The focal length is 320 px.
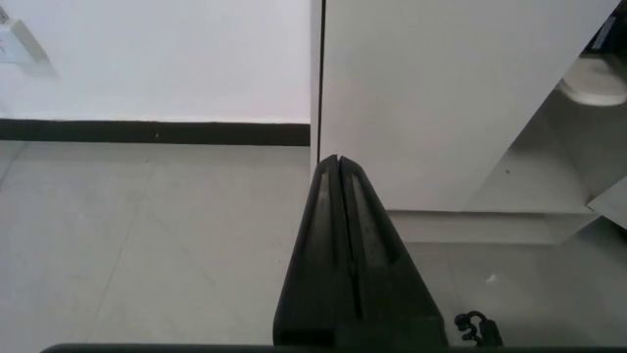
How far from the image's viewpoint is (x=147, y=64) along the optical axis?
26.68 inches

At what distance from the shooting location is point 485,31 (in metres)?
0.315

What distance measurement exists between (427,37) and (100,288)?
725 millimetres

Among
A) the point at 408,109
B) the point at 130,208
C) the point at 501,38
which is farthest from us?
the point at 130,208

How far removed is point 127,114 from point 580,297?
43.02 inches

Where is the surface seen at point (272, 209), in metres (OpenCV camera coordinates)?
(-0.088, 0.065, 0.746)

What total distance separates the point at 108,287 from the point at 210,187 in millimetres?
291

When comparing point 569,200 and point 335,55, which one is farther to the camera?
point 569,200

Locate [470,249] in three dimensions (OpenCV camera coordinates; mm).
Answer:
(356, 152, 704)

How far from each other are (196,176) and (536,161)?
758 mm

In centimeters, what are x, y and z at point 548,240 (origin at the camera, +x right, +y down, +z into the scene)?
(52.8, 13.2, 69.9)

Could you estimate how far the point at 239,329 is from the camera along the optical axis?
60.0 centimetres

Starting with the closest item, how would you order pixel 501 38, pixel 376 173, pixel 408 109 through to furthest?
pixel 501 38
pixel 408 109
pixel 376 173

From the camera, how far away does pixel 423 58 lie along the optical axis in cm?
33.9

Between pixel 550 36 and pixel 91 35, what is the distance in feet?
2.498

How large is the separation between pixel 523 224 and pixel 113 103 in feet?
3.249

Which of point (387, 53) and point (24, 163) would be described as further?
point (24, 163)

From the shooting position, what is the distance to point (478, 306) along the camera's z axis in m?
0.637

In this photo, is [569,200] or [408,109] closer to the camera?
[408,109]

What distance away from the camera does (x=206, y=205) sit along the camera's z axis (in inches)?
29.48

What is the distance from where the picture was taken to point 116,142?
844 mm

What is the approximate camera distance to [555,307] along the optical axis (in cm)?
63.6

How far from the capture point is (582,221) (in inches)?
24.44
